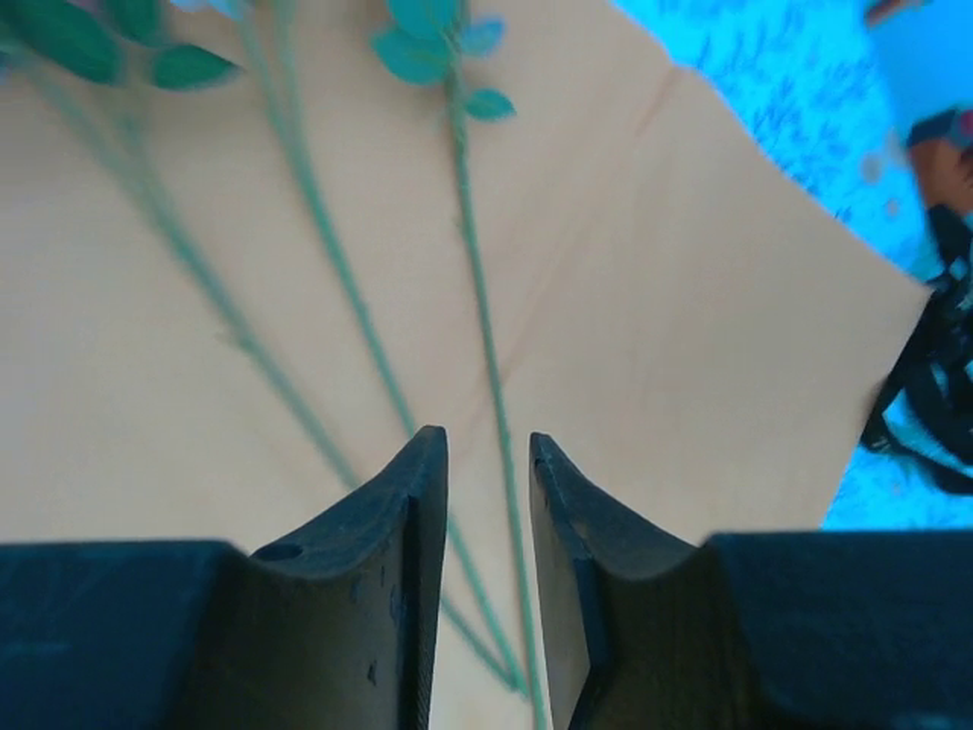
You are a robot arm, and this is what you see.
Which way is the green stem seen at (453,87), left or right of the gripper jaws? Left
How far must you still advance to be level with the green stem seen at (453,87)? 26.3 centimeters
